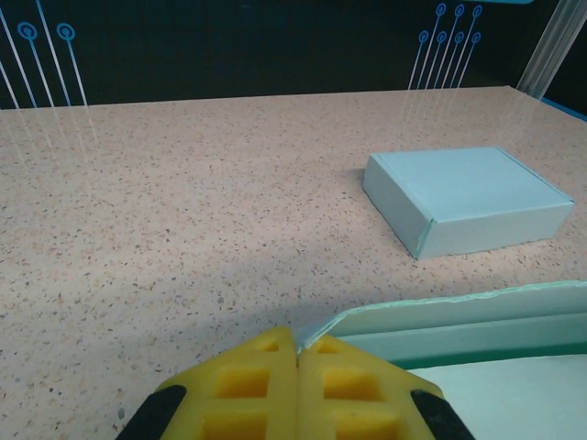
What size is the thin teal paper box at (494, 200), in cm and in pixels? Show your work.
Actual span ≈ 16.6 cm
Endpoints: (376, 207), (568, 196)
Span in pixels = √((568 - 376)² + (207 - 196)²) = 192 px
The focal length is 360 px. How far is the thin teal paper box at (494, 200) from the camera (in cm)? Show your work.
Depth = focal length × actual span / span in pixels = 360 × 16.6 / 192 = 31.1 cm
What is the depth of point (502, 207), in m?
0.291
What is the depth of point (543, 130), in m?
0.536
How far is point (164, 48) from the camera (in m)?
0.447
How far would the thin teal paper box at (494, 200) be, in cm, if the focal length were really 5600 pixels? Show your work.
Depth = focal length × actual span / span in pixels = 5600 × 16.6 / 192 = 484.2 cm
